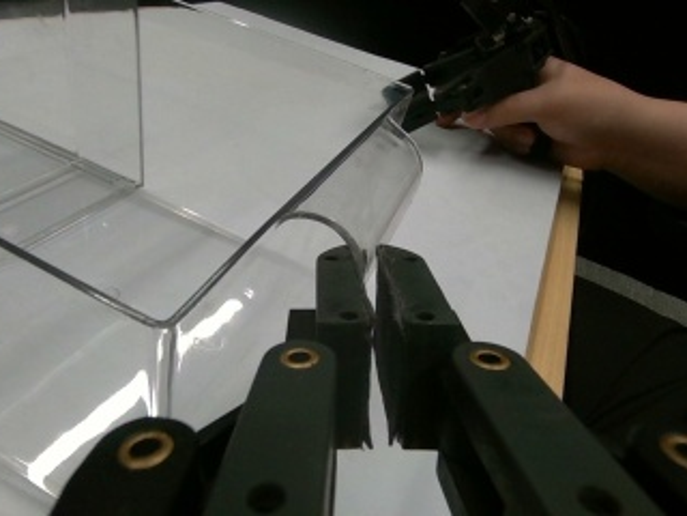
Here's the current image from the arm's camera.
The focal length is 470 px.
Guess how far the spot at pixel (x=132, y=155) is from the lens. About 25.3 centimeters from the camera.
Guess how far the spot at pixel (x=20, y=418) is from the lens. About 14.2 centimeters from the camera.
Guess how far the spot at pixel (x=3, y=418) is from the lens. About 14.3 centimeters from the camera.
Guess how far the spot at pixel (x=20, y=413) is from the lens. About 14.4 centimeters from the camera.
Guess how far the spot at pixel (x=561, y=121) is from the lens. About 37.4 centimeters from the camera.
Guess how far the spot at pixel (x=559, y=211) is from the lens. About 37.2 centimeters from the camera.
